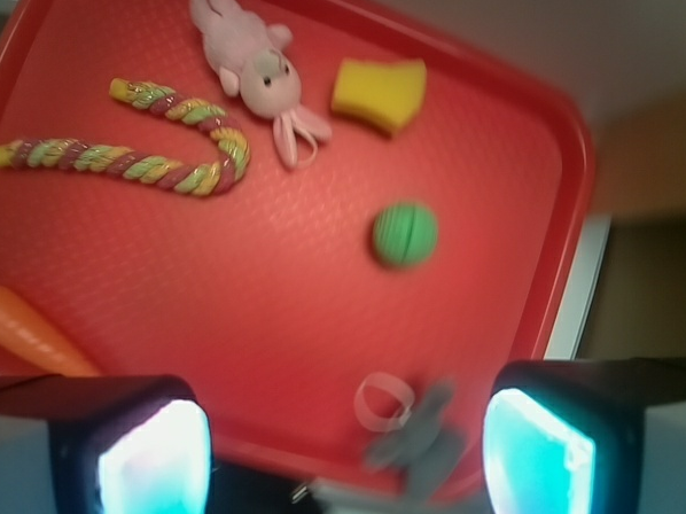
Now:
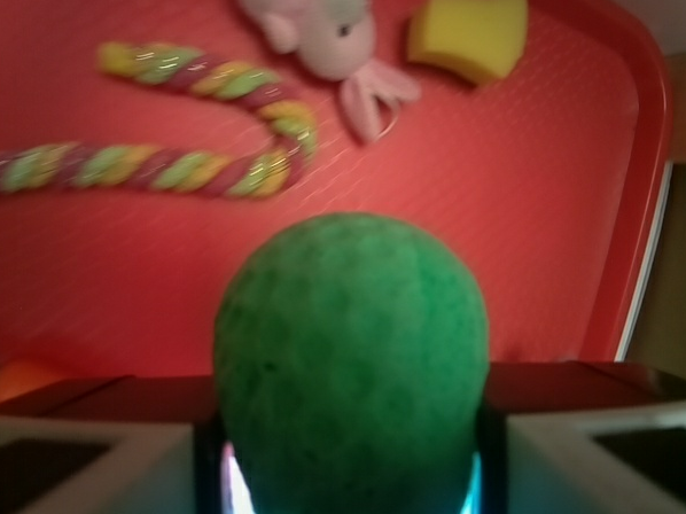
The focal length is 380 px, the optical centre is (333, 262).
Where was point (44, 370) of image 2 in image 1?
[17, 295]
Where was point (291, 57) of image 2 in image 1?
[240, 100]
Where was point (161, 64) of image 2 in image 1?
[149, 95]
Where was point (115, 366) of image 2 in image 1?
[70, 309]
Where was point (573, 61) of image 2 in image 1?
[488, 122]
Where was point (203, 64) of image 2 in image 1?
[173, 97]
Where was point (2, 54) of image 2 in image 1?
[49, 78]
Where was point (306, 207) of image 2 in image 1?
[238, 209]
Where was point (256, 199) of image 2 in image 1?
[196, 196]
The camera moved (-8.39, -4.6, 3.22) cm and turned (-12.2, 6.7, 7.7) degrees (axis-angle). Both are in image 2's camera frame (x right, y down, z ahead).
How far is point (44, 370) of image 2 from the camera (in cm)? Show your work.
In image 1: (17, 295)
Lens distortion: too large to triangulate
Depth by eye ≈ 16.5 cm
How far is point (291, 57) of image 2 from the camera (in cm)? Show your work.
In image 1: (240, 100)
Lens distortion: small
Without the rotation = (240, 100) rotated by (12.2, -6.7, -7.7) degrees = (145, 4)
Disparity in x = 145 - 291 = -146 px
Pixels from centre = 145 - 333 = -188 px
Depth = (focal length * move right - pixels from centre * move ahead) / disparity = (380 * (-8.39) - (-188) * 3.22) / (-146) = (-3188.2 - (-605.36)) / (-146) = -2582.84 / (-146) = 17.7 cm
